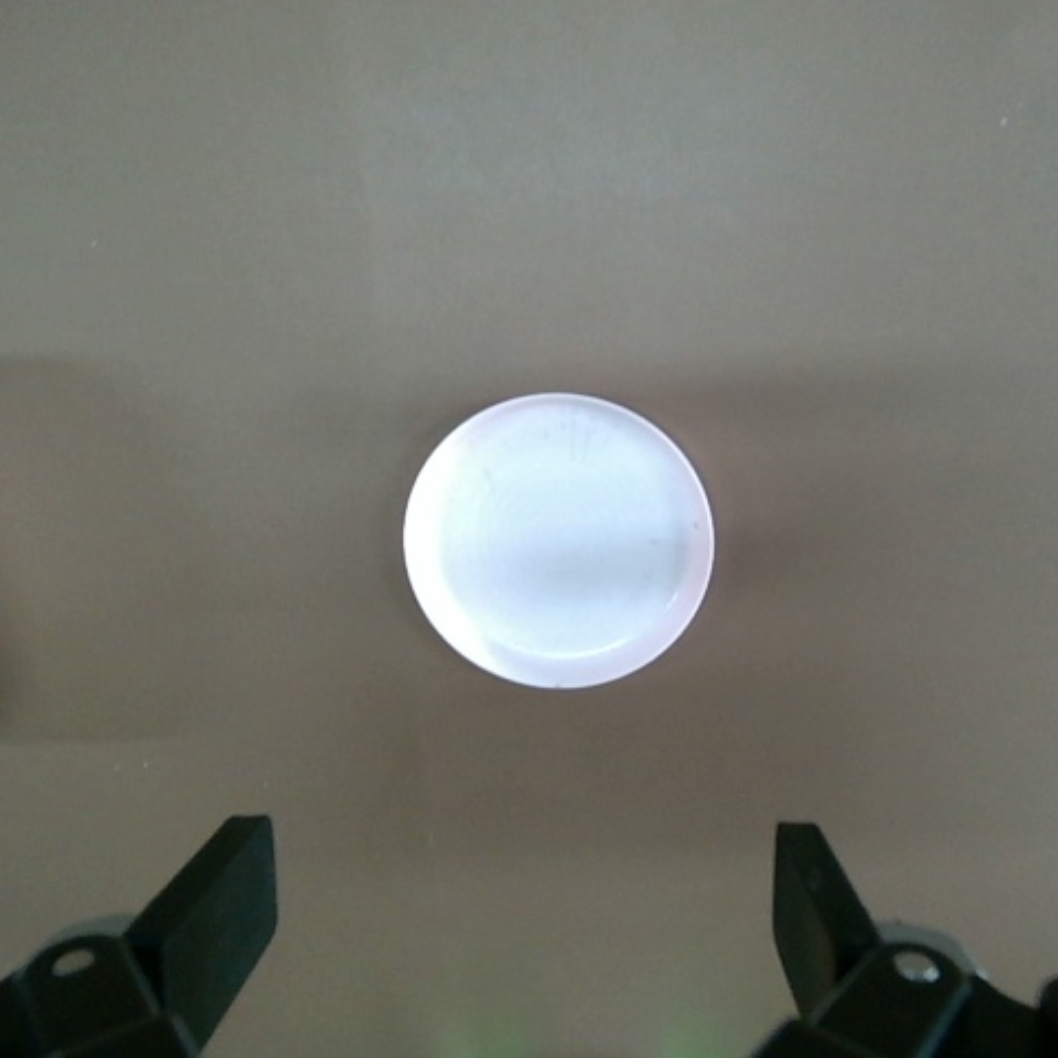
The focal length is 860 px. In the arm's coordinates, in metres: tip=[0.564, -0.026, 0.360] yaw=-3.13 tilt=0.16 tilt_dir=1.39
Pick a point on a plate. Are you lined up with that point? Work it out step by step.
Plate: at (556, 523)
Spot straight below the gripper: (584, 470)
Offset right in the image ≈ -0.017 m
Offset up in the image ≈ -0.033 m
Image right, in the arm's axes = (cos(yaw), sin(yaw)) = (cos(-3.13), sin(-3.13)) = (-1.000, -0.012)
Image up, in the arm's axes = (-sin(yaw), cos(yaw)) = (0.012, -1.000)
Move = offset right · image right + offset up · image up = -0.017 · (-1.000, -0.012) + (-0.033) · (0.012, -1.000) = (0.017, 0.033) m
New position = tip + move = (0.564, -0.026) + (0.017, 0.033) = (0.581, 0.007) m
Distance to move = √(0.017² + 0.033²) = 0.037 m
Lined up (within 0.02 m)? 0.037 ≥ 0.02, so no
